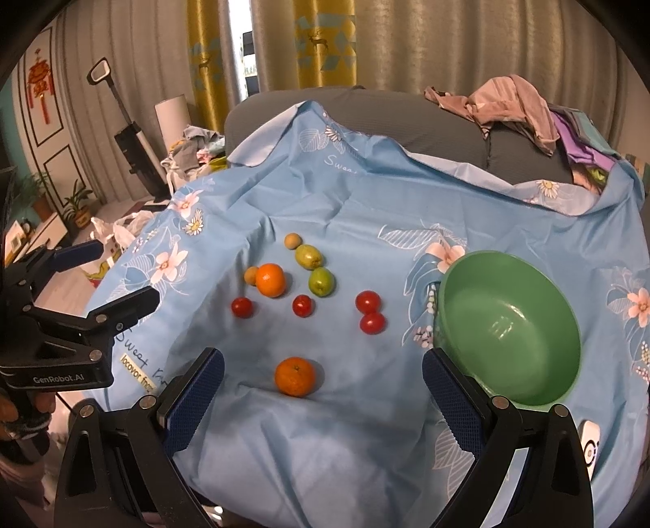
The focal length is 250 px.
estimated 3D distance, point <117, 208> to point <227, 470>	2095 mm
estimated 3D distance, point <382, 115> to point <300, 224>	381 mm
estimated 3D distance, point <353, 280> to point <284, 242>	131 mm
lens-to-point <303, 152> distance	568 mm
